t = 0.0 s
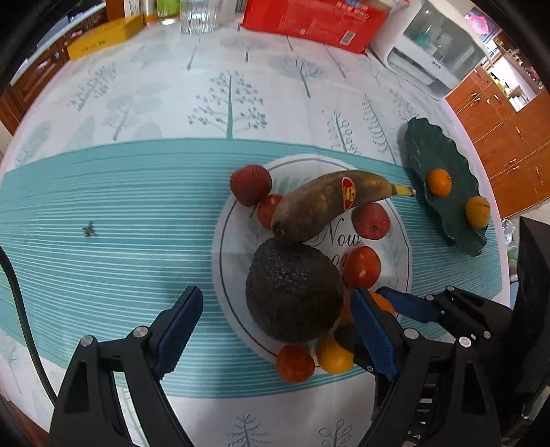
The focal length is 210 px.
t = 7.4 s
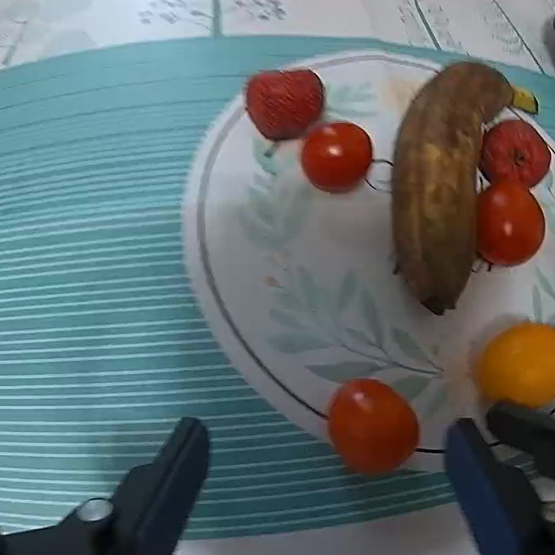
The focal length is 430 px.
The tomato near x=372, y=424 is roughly 2.6 centimeters across.
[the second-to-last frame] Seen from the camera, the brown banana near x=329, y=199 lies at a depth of 13.5 centimeters.
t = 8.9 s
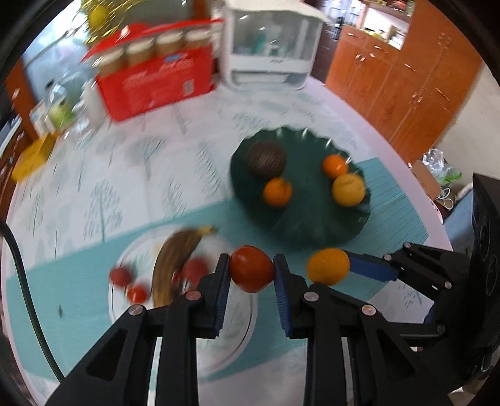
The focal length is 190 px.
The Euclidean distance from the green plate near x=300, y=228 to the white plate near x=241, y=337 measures 16.5 centimeters.
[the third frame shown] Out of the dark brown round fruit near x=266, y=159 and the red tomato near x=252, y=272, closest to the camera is the red tomato.
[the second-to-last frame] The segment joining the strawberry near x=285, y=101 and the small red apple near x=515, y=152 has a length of 9.9 centimeters.
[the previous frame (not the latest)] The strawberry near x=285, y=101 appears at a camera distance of 15.1 centimeters.
